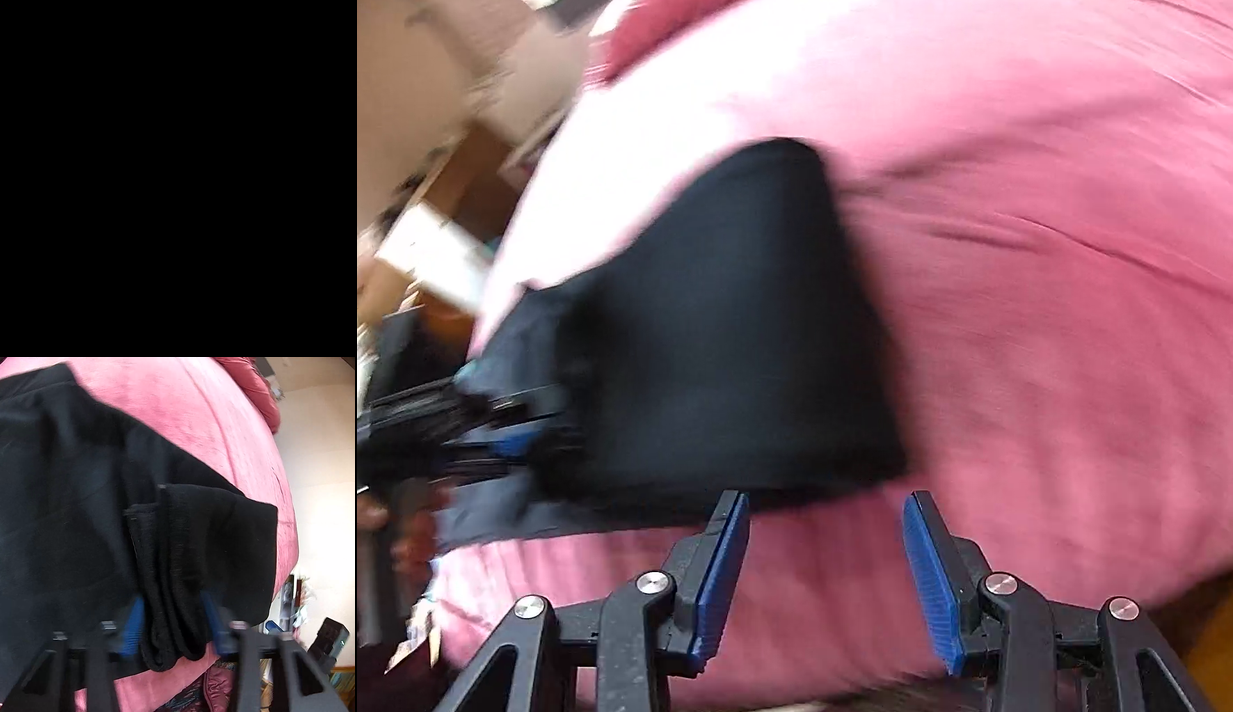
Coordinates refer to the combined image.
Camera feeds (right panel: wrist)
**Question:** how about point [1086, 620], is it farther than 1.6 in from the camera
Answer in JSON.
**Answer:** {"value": true}

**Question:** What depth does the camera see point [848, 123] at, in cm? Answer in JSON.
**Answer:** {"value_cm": 26.3}

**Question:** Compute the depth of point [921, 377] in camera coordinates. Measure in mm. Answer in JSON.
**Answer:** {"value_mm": 170}

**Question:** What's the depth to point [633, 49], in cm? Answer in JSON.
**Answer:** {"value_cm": 91.8}

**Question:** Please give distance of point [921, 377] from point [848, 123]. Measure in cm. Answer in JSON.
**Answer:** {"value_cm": 19.3}

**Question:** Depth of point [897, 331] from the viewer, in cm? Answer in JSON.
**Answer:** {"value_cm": 18.3}

